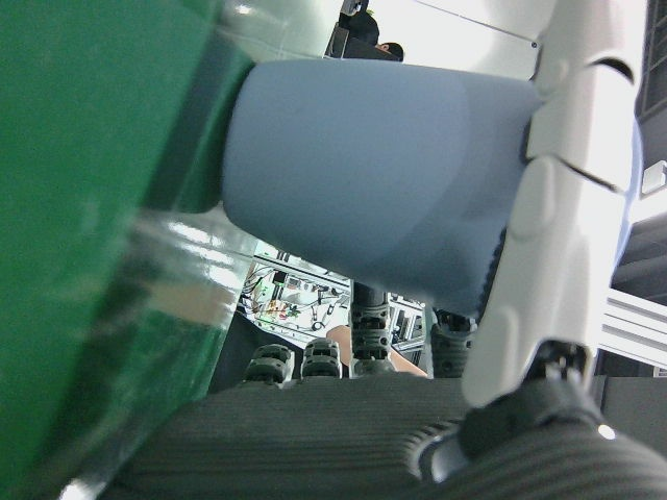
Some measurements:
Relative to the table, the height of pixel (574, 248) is 7.5 cm.
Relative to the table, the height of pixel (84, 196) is 0.0 cm.
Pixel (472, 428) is 7.0 cm above the table.
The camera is 3.9 cm above the table.
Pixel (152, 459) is 1.9 cm above the table.
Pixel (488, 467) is 7.1 cm above the table.
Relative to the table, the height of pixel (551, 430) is 7.7 cm.
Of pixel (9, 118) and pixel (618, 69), pixel (618, 69) is higher.
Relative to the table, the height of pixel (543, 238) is 7.1 cm.
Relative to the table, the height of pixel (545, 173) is 6.9 cm.
